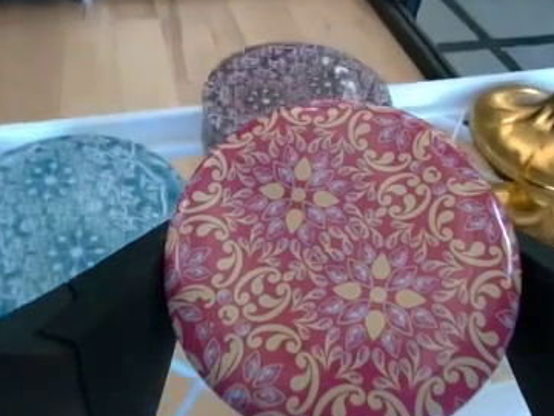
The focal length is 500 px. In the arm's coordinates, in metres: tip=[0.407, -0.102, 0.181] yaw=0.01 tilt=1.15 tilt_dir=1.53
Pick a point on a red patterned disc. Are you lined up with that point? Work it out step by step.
Red patterned disc: pixel (343, 271)
Spot straight below the gripper: (340, 245)
Offset right in the picture ~ -0.003 m
Offset up in the picture ~ -0.019 m
Picture right, in the arm's axes = (cos(yaw), sin(yaw)) = (cos(0.01), sin(0.01)) = (1.000, 0.010)
Picture up, in the arm's axes = (-sin(yaw), cos(yaw)) = (-0.010, 1.000)
Move = offset right * picture right + offset up * picture up = -0.003 * (1.000, 0.010) + (-0.019) * (-0.010, 1.000) = (-0.003, -0.019) m
Goal = tip + move = (0.407, -0.102) + (-0.003, -0.019) = (0.404, -0.121) m
Length of the move = sqrt((-0.003)**2 + (-0.019)**2) = 0.019 m
Lined up (within 0.02 m)? 0.019 < 0.02, so yes
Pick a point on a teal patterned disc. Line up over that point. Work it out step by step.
Teal patterned disc: pixel (50, 214)
Spot straight below the gripper: (340, 245)
Offset right in the picture ~ -0.067 m
Offset up in the picture ~ 0.010 m
Picture right, in the arm's axes = (cos(yaw), sin(yaw)) = (cos(0.01), sin(0.01)) = (1.000, 0.010)
Picture up, in the arm's axes = (-sin(yaw), cos(yaw)) = (-0.010, 1.000)
Move = offset right * picture right + offset up * picture up = -0.067 * (1.000, 0.010) + 0.010 * (-0.010, 1.000) = (-0.067, 0.009) m
Goal = tip + move = (0.407, -0.102) + (-0.067, 0.009) = (0.340, -0.093) m
Length of the move = sqrt((-0.067)**2 + 0.009**2) = 0.068 m
Lined up before the move (within 0.02 m)? 0.068 >= 0.02, so no
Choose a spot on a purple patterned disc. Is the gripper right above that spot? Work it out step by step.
Purple patterned disc: pixel (294, 76)
Spot straight below the gripper: (340, 245)
Offset right in the picture ~ -0.009 m
Offset up in the picture ~ 0.069 m
Picture right, in the arm's axes = (cos(yaw), sin(yaw)) = (cos(0.01), sin(0.01)) = (1.000, 0.010)
Picture up, in the arm's axes = (-sin(yaw), cos(yaw)) = (-0.010, 1.000)
Move = offset right * picture right + offset up * picture up = -0.009 * (1.000, 0.010) + 0.069 * (-0.010, 1.000) = (-0.010, 0.069) m
Goal = tip + move = (0.407, -0.102) + (-0.010, 0.069) = (0.397, -0.033) m
Length of the move = sqrt((-0.010)**2 + 0.069**2) = 0.070 m
Lined up (within 0.02 m)? 0.070 >= 0.02, so no
